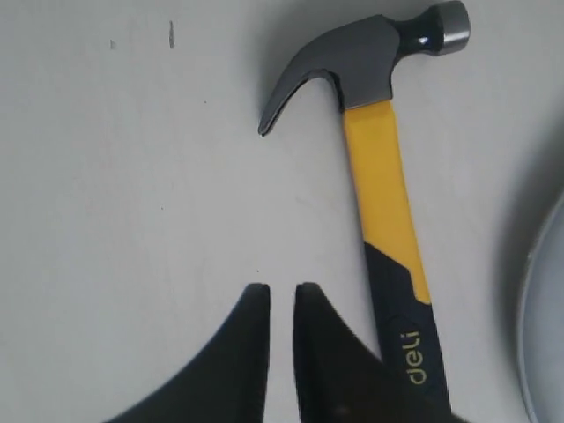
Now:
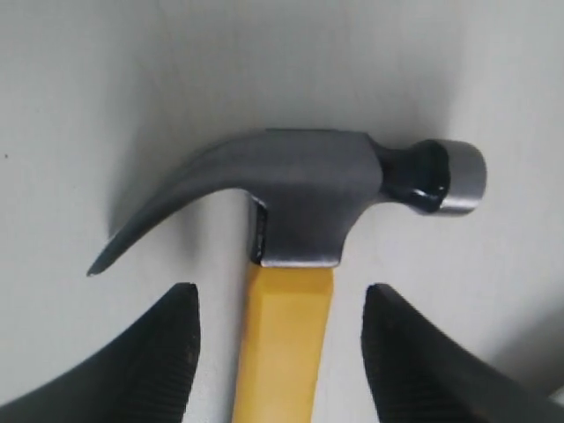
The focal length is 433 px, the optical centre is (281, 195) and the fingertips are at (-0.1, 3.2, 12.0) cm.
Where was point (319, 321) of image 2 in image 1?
[391, 132]
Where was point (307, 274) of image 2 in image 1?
[374, 106]
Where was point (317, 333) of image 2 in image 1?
[393, 140]
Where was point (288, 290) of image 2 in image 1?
[365, 118]
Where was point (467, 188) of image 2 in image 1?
[457, 26]
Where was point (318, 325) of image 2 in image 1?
[392, 135]
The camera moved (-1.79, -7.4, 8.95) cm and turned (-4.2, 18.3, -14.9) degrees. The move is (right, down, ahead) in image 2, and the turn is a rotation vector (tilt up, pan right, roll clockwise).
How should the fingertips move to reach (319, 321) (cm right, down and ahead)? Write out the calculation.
Match in image 1: (391, 132)
Lens distortion: small
Corrected for the turn = (391, 132) rotated by (4.2, -18.3, 14.9) degrees = (269, 114)
Parallax in y = 114 − 321 = -207 px
Pixels from centre = 114 − 195 = -81 px
Depth = (focal length × move down − pixels from centre × move ahead) ÷ parallax = (433 × (-7.4) − (-81) × 8.95) ÷ (-207) = (-3204.2 − (-724.95)) ÷ (-207) = -2479.25 ÷ (-207) = 12.0 cm
Right of the camera = (x − centre x) × depth ÷ focal length = (319 − 281) × 12.0 ÷ 433 = 1.1 cm
Down from the camera = (y − centre y) × depth ÷ focal length = (321 − 195) × 12.0 ÷ 433 = 3.5 cm
Offset = (right, down, depth) − fingertips = (1.1, 3.5, 12.0) − (-0.1, 3.2, 12.0) = (1.2, 0.3, 0.0) cm
Between the fingers? yes
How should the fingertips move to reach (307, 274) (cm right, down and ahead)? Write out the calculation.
Match in image 1: (374, 106)
Lens distortion: small
Corrected for the turn = (374, 106) rotated by (4.2, -18.3, 14.9) degrees = (260, 84)
Parallax in y = 84 − 274 = -190 px
Pixels from centre = 84 − 195 = -111 px
Depth = (focal length × move down − pixels from centre × move ahead) ÷ parallax = (433 × (-7.4) − (-111) × 8.95) ÷ (-190) = (-3204.2 − (-993.45)) ÷ (-190) = -2210.75 ÷ (-190) = 11.6 cm
Right of the camera = (x − centre x) × depth ÷ focal length = (307 − 281) × 11.6 ÷ 433 = 0.7 cm
Down from the camera = (y − centre y) × depth ÷ focal length = (274 − 195) × 11.6 ÷ 433 = 2.1 cm
Offset = (right, down, depth) − fingertips = (0.7, 2.1, 11.6) − (-0.1, 3.2, 12.0) = (0.8, -1.1, -0.4) cm
Between the fingers? maybe
